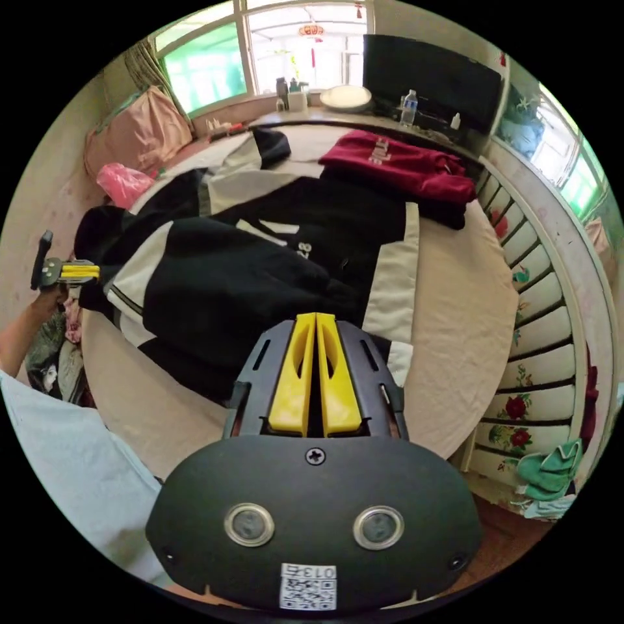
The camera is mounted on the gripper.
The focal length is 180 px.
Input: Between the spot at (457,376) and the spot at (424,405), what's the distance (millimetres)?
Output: 71 mm
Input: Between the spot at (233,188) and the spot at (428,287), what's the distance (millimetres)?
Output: 439 mm
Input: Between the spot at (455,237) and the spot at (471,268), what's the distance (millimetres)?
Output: 80 mm
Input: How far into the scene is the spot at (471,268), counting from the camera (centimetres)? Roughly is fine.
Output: 27 cm
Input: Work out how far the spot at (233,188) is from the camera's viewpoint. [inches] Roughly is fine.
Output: 13 in
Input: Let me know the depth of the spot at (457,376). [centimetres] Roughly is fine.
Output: 21 cm
